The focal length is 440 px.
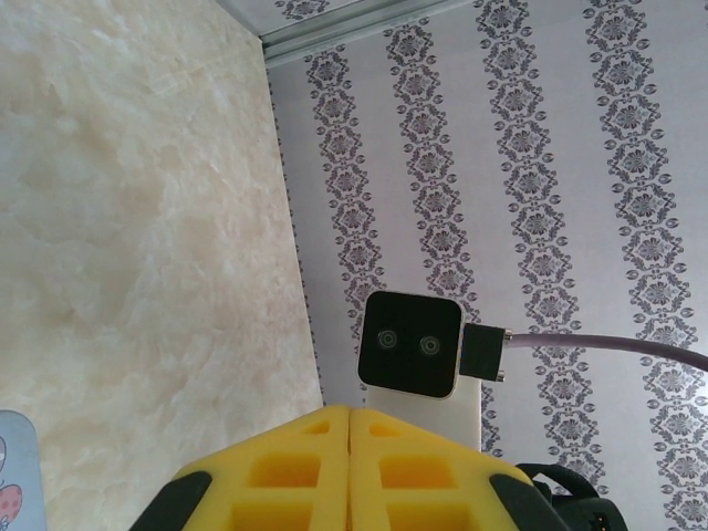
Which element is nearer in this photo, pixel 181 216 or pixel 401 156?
pixel 181 216

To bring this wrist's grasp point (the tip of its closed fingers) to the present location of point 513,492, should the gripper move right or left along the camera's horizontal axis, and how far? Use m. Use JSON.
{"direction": "right", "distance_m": 0.022}

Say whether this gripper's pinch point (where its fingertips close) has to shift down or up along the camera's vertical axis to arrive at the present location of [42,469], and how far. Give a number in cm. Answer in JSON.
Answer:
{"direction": "down", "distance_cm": 7.9}

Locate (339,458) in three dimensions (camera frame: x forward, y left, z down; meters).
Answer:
(0.069, 0.001, 0.030)

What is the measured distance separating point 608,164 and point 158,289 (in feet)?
1.915

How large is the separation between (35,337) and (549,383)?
61.7cm

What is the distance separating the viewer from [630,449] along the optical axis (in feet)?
1.969

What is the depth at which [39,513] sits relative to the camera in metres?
0.165

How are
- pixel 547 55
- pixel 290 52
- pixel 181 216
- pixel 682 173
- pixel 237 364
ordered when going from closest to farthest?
pixel 181 216 < pixel 237 364 < pixel 682 173 < pixel 547 55 < pixel 290 52

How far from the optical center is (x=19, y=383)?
0.238 metres

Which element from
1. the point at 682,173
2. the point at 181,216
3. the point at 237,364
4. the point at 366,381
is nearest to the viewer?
the point at 366,381

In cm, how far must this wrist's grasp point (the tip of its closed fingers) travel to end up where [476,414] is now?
11.1

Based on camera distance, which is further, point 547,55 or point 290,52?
point 290,52

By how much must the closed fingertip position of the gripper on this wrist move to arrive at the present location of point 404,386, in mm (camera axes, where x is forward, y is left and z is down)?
(91, -24, 15)

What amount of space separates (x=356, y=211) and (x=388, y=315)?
20.33 inches

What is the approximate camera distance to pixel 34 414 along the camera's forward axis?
243 mm

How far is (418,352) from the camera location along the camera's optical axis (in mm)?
184

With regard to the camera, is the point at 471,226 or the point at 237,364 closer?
the point at 237,364

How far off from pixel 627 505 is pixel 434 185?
20.90 inches

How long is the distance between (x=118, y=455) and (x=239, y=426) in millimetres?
149

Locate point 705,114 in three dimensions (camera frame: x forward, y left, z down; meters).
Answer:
(0.552, -0.460, -0.198)

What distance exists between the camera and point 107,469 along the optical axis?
11.06 inches

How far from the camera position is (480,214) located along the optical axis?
0.640 metres

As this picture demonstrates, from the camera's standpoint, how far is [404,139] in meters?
0.666

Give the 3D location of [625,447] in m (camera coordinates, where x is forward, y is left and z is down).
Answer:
(0.601, -0.390, 0.249)

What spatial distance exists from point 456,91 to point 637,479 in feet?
1.996

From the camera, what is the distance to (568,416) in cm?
62.0
